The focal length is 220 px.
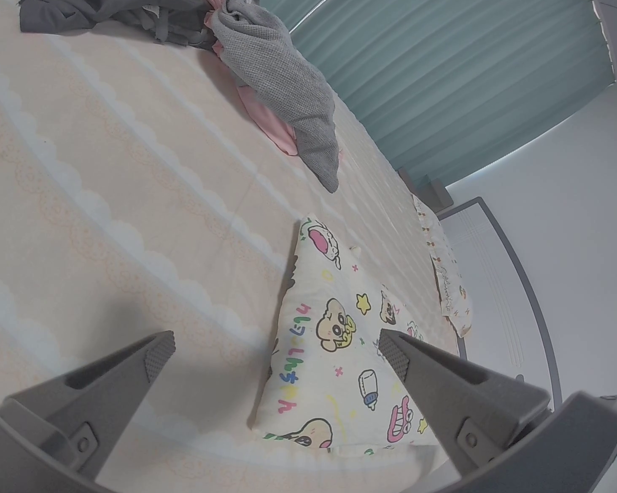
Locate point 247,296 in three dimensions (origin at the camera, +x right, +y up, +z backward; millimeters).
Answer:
(-46, -39, -164)

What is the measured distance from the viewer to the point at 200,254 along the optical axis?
5.69 inches

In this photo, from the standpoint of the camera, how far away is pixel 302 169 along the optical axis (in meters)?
0.319

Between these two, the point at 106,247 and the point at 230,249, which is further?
the point at 230,249

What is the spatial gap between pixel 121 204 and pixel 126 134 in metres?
0.065

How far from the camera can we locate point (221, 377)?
4.82 inches

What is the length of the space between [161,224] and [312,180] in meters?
0.247

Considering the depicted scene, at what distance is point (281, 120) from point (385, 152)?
1.521 metres

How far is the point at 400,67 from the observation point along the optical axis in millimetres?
1074

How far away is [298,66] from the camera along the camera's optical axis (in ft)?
0.705

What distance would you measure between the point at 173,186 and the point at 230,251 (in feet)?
0.225

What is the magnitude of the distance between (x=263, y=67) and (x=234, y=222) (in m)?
0.187

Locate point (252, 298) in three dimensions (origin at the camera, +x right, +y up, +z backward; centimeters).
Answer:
(-4.3, -4.1, -16.7)

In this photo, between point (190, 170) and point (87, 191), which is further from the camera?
point (190, 170)

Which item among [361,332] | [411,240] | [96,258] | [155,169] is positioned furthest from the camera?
[411,240]

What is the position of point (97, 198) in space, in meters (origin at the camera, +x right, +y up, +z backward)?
(-0.129, 0.027, -0.094)

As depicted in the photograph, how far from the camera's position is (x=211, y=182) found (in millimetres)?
176

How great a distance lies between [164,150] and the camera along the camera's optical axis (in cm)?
14.6

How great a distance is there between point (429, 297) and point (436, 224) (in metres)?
0.595

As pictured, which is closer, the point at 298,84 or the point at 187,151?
the point at 187,151

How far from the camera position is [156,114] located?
147 millimetres

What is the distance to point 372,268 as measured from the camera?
1.232 ft

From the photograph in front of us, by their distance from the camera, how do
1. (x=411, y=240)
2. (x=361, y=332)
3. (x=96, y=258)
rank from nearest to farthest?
(x=96, y=258), (x=361, y=332), (x=411, y=240)
